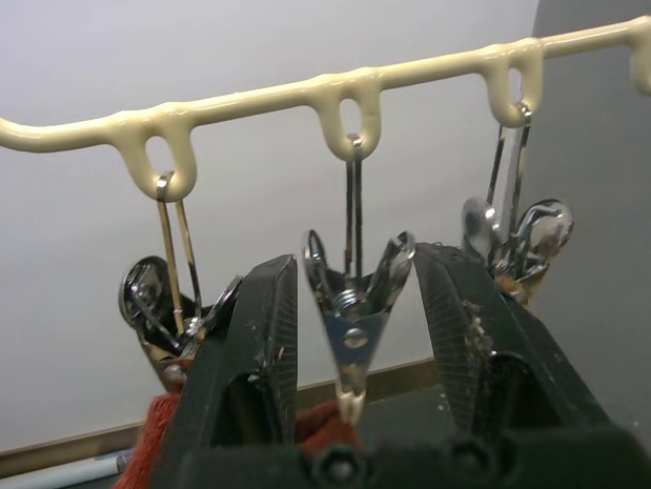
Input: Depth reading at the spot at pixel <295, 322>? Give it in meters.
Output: That's 0.091 m.
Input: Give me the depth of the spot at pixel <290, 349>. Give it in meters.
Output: I'd estimate 0.084 m.
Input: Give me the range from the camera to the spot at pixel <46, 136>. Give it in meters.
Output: Depth: 0.096 m.
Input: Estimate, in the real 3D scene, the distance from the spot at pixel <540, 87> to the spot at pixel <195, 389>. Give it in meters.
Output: It comes to 0.126 m.
